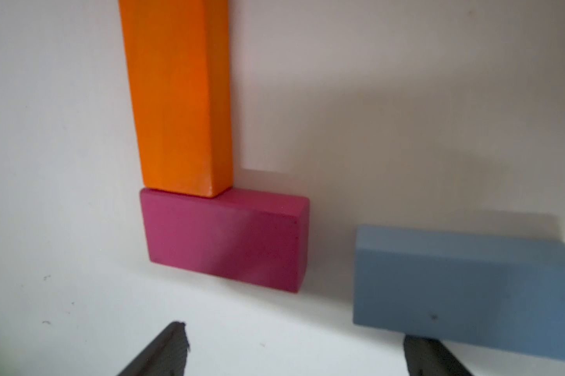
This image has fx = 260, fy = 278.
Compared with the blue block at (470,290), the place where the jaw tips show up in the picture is lower.
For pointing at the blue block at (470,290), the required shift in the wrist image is up.
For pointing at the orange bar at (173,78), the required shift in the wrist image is up.
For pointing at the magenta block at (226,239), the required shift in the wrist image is up.
